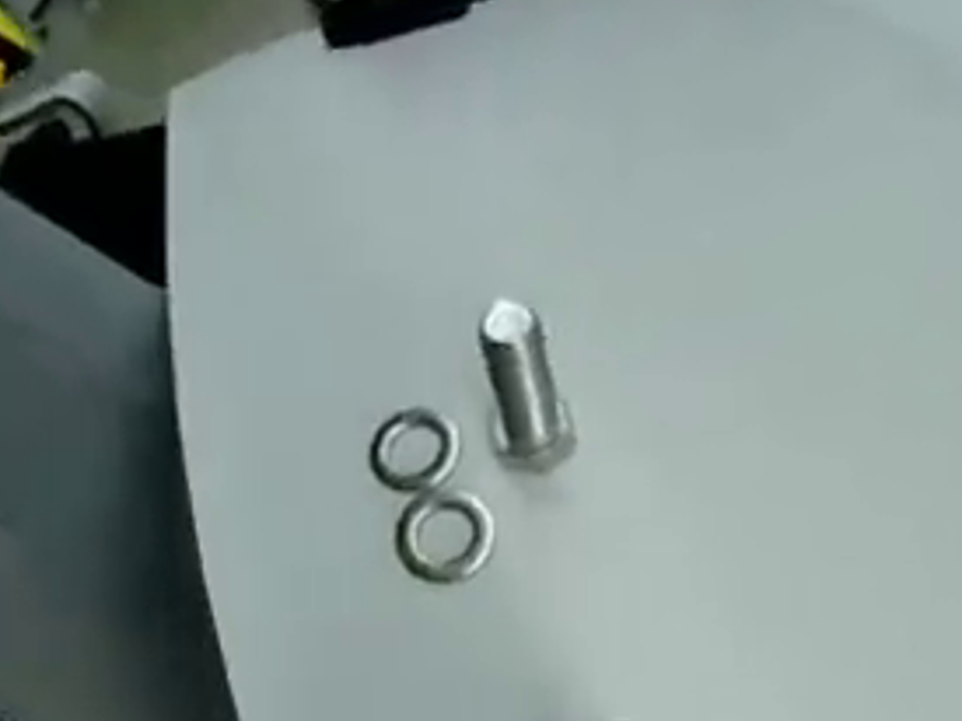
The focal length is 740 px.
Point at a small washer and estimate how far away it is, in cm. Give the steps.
Location: (446, 572)
Edge pixels: (397, 537), (491, 537)
Apparent size = 491 - 397 = 94 px
Real size ≈ 3.5 cm
Distance = focal length × real size / apparent size = 740 × 3.5 / 94 = 27.6 cm
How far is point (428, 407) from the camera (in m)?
0.291
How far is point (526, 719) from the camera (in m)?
0.226
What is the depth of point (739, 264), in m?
0.322
